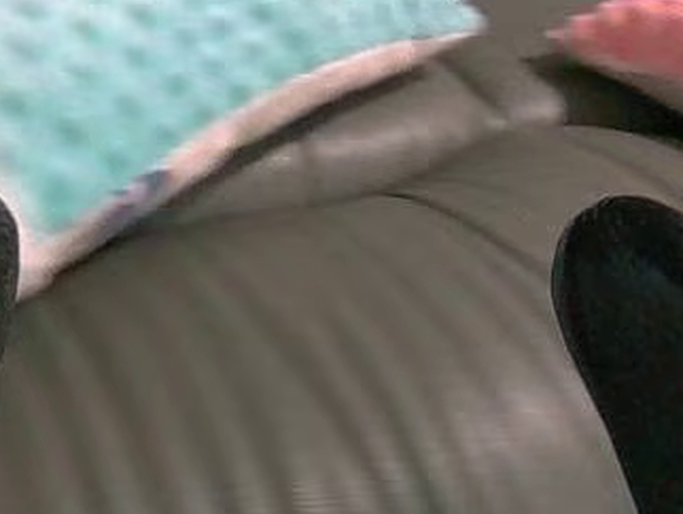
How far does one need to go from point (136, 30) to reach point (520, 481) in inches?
8.01

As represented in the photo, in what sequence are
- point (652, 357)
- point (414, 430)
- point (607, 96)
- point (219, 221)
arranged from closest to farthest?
point (652, 357) → point (414, 430) → point (219, 221) → point (607, 96)

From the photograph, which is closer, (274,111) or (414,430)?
(414,430)

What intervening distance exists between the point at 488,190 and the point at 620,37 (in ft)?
0.625

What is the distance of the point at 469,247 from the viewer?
386mm

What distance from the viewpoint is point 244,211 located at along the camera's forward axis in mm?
401

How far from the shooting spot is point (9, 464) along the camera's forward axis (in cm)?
23.1

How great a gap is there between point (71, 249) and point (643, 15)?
43.2 cm

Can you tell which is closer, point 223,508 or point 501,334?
point 223,508

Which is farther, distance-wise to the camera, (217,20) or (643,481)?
(217,20)

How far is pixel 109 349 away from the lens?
27.3cm

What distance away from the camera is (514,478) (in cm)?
30.0

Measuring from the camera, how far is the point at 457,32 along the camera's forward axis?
1.637 ft

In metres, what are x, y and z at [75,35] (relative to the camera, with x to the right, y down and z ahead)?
(-0.088, -0.074, 0.270)

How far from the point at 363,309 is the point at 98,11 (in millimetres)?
147

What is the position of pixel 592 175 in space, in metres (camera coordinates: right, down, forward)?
(0.136, -0.046, 0.476)

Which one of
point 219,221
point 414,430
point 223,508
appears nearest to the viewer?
point 223,508

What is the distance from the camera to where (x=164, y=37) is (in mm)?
300

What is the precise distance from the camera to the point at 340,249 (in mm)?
360

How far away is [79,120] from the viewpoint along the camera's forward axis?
259 millimetres

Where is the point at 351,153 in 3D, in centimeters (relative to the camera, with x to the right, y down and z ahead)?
(0.5, -5.6, 45.7)

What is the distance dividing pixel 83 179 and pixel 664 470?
8.22 inches

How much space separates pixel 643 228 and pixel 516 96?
19.29 inches
